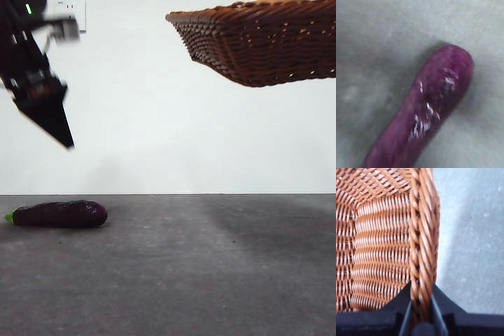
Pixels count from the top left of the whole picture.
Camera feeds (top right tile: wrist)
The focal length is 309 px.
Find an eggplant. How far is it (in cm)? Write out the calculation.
Location: (420, 122)
Edge pixels: (386, 128), (421, 150)
Span in the image = sqrt((421 - 386)^2 + (150 - 128)^2) = 41 px
Physical span ≈ 3.4 cm
Distance = focal length * physical span / span in the image = 309 * 3.4 / 41 = 25.6 cm
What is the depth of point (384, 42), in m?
0.299
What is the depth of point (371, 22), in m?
0.306
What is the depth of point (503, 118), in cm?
26.2
